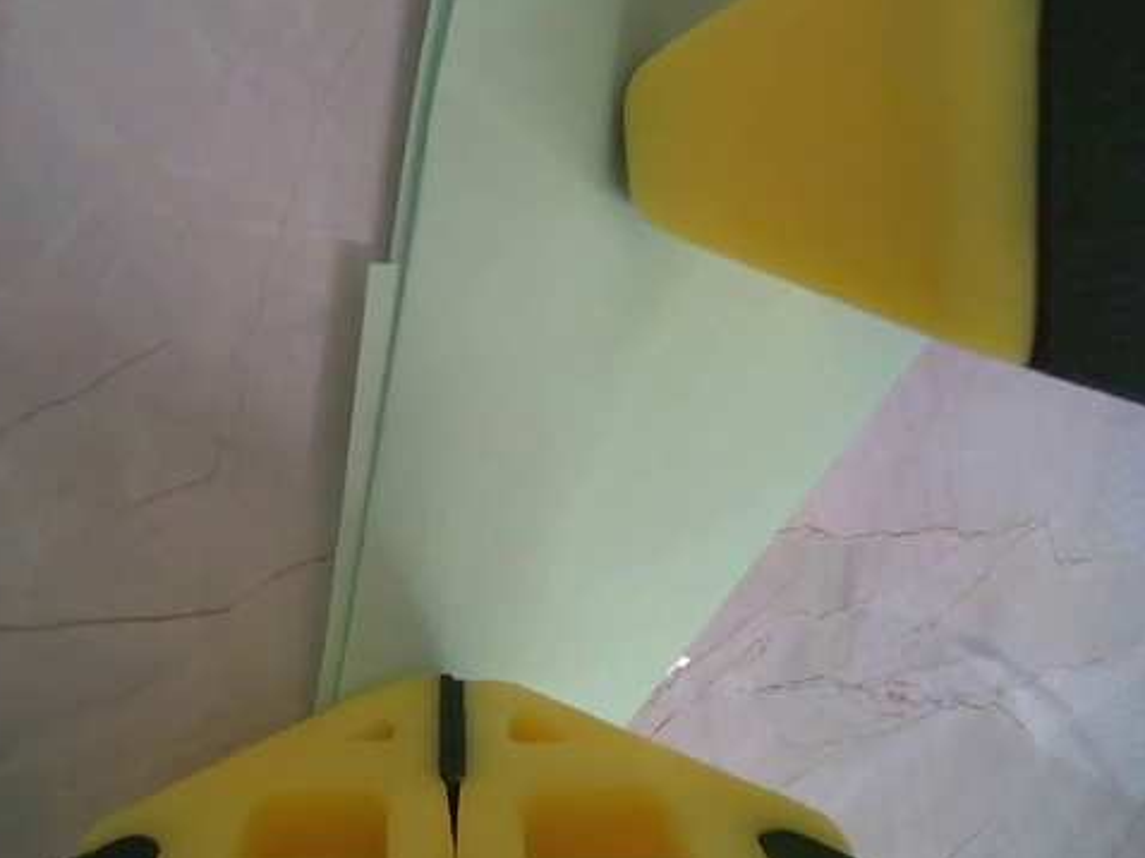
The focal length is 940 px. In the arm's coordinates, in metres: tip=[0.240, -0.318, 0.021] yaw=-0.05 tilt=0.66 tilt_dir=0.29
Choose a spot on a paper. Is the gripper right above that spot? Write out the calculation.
Paper: at (580, 423)
Going straight down, the gripper lands at: (427, 711)
Error right in the picture ≈ 0.018 m
Error up in the picture ≈ 0.028 m
Picture right, in the arm's axes = (cos(yaw), sin(yaw)) = (cos(-0.05), sin(-0.05)) = (0.999, -0.050)
Picture up, in the arm's axes = (-sin(yaw), cos(yaw)) = (0.050, 0.999)
Move = error right × picture right + error up × picture up = 0.018 × (0.999, -0.050) + 0.028 × (0.050, 0.999) = (0.019, 0.027) m
New position = tip + move = (0.240, -0.318) + (0.019, 0.027) = (0.259, -0.291) m
Length of the move = √(0.019² + 0.027²) = 0.033 m
Lined up (within 0.02 m)? 0.033 ≥ 0.02, so no
